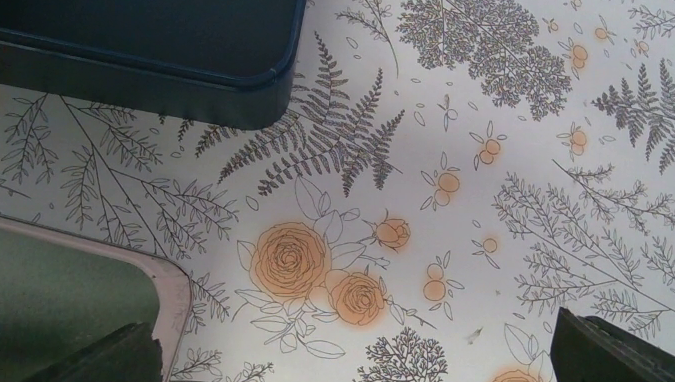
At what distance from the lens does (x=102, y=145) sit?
0.221 m

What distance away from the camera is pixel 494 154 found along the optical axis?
253mm

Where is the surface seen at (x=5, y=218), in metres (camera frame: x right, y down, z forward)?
(-0.156, 0.013, 0.208)

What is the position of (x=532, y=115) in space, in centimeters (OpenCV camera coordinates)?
(12.2, -4.7, 26.2)

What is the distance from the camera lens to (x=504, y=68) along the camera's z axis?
26.5 cm

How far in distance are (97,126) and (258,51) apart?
96mm

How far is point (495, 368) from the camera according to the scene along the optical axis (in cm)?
23.0

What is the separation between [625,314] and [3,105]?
0.358m

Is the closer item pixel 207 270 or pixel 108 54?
pixel 108 54

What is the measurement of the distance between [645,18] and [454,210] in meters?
0.206

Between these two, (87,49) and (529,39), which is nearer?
(87,49)

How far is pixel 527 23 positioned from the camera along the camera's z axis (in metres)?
0.274

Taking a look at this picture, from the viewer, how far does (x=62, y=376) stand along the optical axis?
0.071m

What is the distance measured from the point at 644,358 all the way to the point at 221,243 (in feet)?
0.614

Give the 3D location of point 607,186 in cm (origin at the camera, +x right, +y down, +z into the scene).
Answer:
(17.0, -0.3, 26.1)

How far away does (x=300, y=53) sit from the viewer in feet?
0.807

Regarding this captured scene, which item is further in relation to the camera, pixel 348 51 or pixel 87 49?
pixel 348 51

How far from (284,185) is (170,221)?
0.060m

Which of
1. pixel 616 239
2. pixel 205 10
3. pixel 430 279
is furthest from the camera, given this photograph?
pixel 616 239

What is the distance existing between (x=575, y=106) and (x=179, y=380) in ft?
0.910

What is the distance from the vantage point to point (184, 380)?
0.207m

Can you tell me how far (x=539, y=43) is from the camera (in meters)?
0.273

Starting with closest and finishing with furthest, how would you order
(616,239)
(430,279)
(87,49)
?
(87,49)
(430,279)
(616,239)
